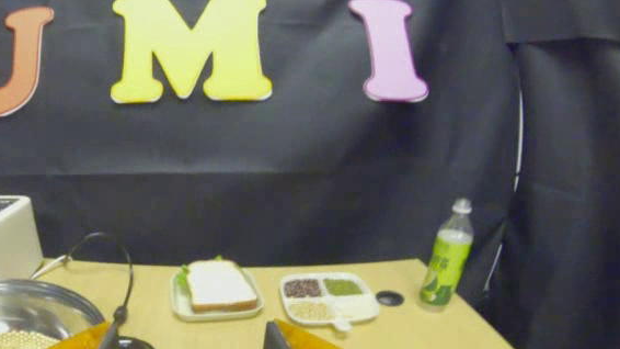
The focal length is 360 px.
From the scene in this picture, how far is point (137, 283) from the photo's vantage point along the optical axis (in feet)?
1.765

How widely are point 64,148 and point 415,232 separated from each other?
91.5cm

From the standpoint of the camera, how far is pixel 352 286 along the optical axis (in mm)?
611

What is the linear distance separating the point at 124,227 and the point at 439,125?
33.25 inches

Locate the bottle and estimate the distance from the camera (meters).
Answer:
[446,255], 0.539 meters

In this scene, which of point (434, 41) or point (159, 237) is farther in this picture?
point (434, 41)

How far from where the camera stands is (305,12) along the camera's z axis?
799 mm

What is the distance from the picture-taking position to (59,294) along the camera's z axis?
1.016 feet

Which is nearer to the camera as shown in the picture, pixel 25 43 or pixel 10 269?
pixel 10 269

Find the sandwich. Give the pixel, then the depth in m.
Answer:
(217,288), 0.524 m

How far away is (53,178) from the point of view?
2.069ft

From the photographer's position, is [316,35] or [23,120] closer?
[23,120]

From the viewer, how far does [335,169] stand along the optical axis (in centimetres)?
84.9

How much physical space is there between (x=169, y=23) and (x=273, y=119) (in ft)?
1.170

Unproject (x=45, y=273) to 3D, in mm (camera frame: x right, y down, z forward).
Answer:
(-479, 215, 495)

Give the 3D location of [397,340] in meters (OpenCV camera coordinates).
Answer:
(0.155, 0.275, 0.479)

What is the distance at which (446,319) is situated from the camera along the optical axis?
1.753ft

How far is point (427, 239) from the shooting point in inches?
37.17

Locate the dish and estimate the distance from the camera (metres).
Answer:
[326, 295], 0.574 metres

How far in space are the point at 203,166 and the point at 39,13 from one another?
577 mm
